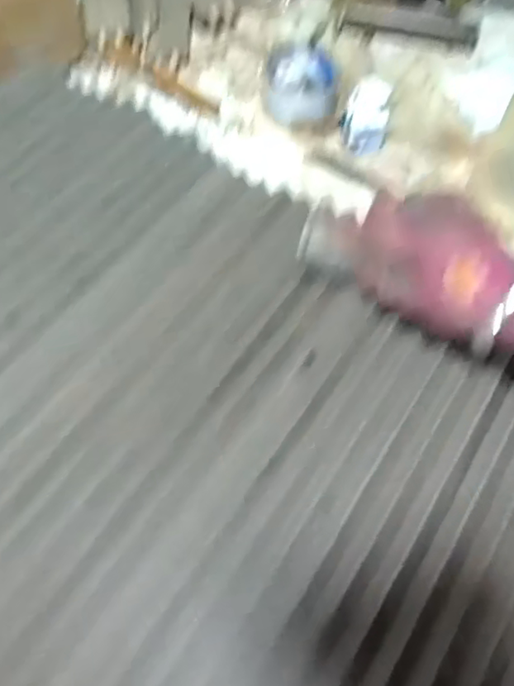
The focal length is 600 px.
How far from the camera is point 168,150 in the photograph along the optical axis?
535mm

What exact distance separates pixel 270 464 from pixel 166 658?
0.13m

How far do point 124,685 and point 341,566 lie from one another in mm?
144

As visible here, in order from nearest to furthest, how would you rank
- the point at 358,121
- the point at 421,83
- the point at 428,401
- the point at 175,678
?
the point at 175,678 → the point at 428,401 → the point at 358,121 → the point at 421,83

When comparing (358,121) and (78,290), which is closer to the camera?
(78,290)

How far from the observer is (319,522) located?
15.80 inches

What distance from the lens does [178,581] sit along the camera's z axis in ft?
1.27

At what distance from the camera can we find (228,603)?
380 mm

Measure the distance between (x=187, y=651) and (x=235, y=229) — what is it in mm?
310

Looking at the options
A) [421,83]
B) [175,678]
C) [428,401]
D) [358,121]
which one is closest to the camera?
[175,678]

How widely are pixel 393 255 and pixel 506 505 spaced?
181 millimetres

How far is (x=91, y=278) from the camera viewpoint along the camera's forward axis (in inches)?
18.85

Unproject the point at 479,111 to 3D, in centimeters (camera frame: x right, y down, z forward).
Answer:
(26.3, -27.3, 68.8)

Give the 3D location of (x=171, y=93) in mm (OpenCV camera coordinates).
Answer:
(-102, -296, 687)

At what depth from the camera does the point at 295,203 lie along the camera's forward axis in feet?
1.73

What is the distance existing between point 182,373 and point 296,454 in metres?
0.10

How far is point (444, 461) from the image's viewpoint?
1.380ft

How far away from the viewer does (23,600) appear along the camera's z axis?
0.38 m

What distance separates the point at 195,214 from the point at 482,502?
0.31 meters

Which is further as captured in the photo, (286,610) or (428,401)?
(428,401)

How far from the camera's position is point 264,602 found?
379 mm

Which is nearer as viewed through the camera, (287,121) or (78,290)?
(78,290)

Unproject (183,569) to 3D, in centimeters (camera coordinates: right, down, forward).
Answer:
(-4.6, 14.2, 39.1)
